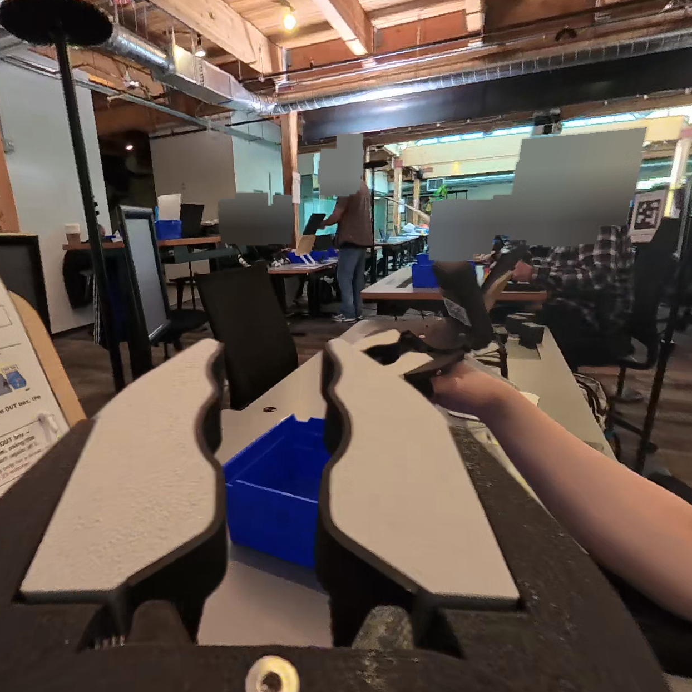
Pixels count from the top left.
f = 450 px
Q: Check whether the distance from the camera to the spot at pixel (281,279) exceeds 25 feet. Yes or no?
A: no
Q: Ranking the spot at pixel (46,414) and the spot at pixel (181,242) by distance from the camera, which comes out farther?
A: the spot at pixel (181,242)
Q: Find the distance between the spot at pixel (500,321) and the camera. [feet]
A: ~6.5 feet
Q: Distance of the spot at pixel (493,577) relative to the spot at pixel (88,626), in feet?
A: ~0.2 feet
Q: The spot at pixel (493,577) and the spot at pixel (578,314): which of them is farther from the lens?
A: the spot at pixel (578,314)
